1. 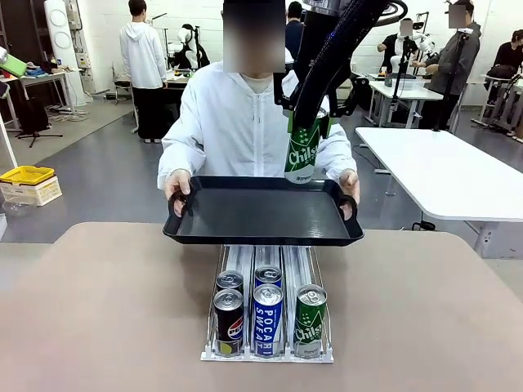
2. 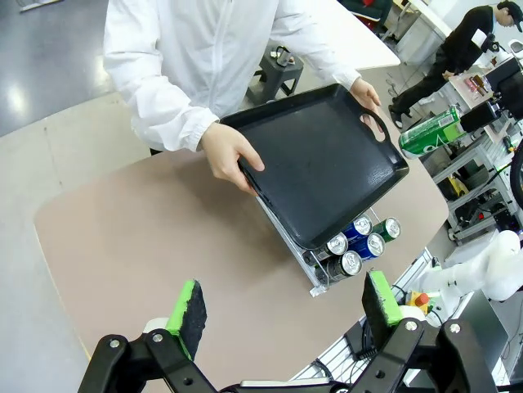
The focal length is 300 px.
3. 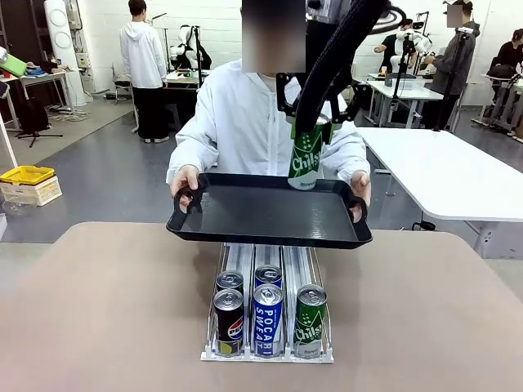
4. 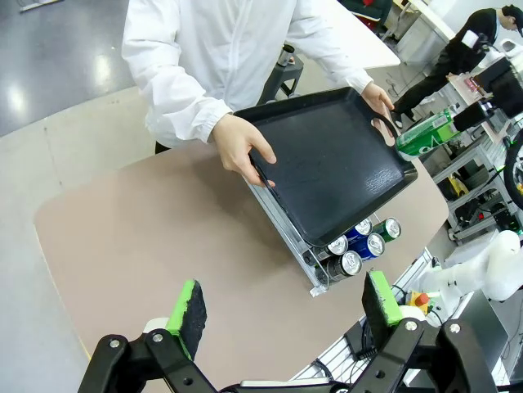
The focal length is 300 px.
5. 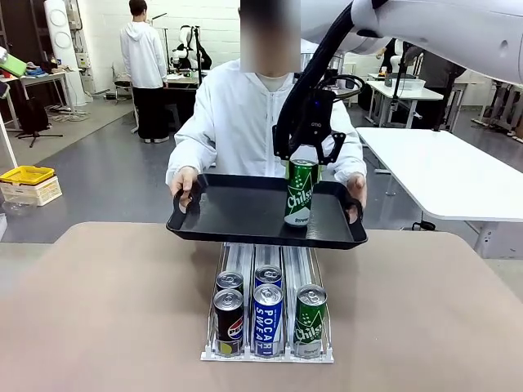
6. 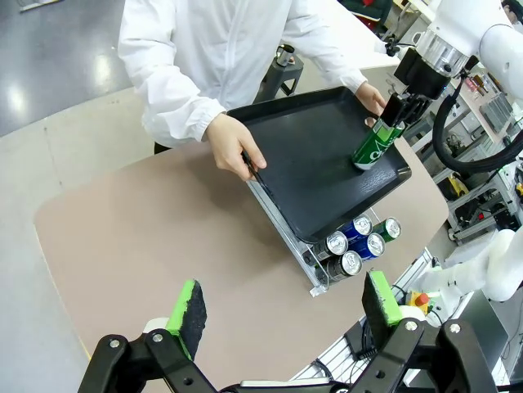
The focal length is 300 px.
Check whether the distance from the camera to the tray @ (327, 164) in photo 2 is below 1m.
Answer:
Yes.
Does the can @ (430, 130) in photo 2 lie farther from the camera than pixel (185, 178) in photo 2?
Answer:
No.
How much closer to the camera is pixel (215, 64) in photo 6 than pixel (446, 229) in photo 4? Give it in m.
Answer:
1.689m.
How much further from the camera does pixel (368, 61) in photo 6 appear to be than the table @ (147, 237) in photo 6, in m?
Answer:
Approx. 0.644m.
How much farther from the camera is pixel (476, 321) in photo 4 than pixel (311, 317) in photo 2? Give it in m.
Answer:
0.257m.
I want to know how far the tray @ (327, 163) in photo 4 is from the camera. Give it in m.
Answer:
Approx. 0.607m.
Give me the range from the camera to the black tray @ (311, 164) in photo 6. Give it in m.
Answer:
Approx. 0.596m.
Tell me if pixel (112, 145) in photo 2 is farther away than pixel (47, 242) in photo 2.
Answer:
Yes.
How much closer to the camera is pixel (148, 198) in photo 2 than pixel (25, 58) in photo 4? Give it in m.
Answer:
0.934m.
